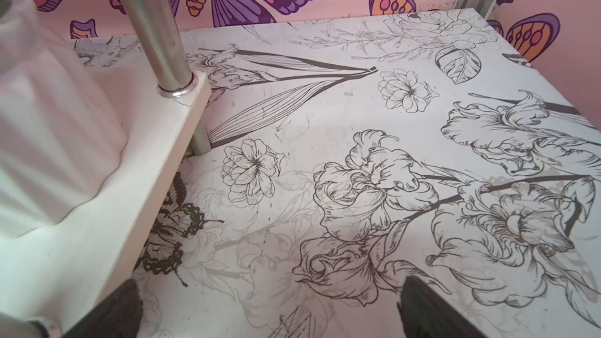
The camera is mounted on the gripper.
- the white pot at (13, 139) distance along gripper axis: 1.3 in
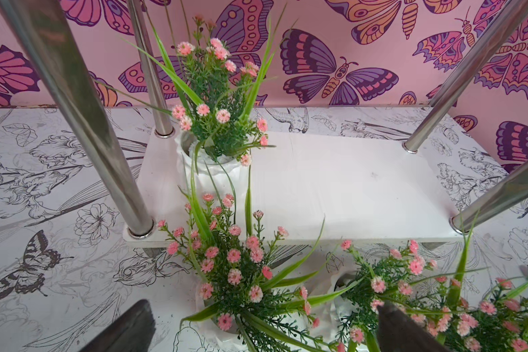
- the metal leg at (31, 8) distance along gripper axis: 2.7 in
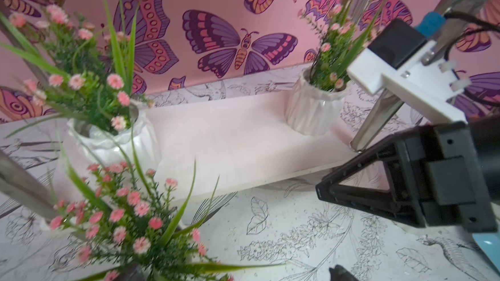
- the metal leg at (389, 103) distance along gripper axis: 8.7 in
